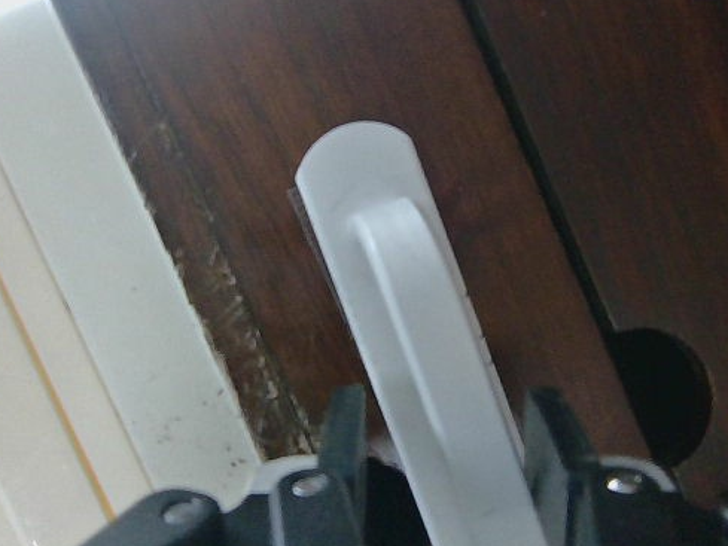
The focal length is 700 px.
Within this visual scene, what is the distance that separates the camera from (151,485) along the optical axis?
0.18 metres

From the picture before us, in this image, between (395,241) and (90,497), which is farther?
(90,497)

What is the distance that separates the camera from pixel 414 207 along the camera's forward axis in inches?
5.91

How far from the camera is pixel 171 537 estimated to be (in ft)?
0.32

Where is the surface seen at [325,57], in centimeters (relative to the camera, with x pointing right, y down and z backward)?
(-0.9, -5.2, -16.5)

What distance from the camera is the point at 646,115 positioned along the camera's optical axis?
173 millimetres

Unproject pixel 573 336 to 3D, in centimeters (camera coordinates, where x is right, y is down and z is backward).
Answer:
(5.3, 1.6, -17.5)

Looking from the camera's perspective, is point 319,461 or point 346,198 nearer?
point 319,461

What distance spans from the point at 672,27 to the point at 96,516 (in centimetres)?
19.1

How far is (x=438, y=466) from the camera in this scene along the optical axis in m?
0.15

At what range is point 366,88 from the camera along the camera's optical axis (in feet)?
0.55

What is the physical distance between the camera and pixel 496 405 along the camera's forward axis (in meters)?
0.15

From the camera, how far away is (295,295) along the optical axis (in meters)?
0.17

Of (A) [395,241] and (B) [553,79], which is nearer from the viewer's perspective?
(A) [395,241]

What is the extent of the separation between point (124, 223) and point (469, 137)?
0.286 ft

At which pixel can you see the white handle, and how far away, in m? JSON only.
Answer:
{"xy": [384, 273], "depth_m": 0.148}

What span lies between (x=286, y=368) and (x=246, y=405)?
0.01 m

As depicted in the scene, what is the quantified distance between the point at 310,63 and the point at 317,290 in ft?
0.18
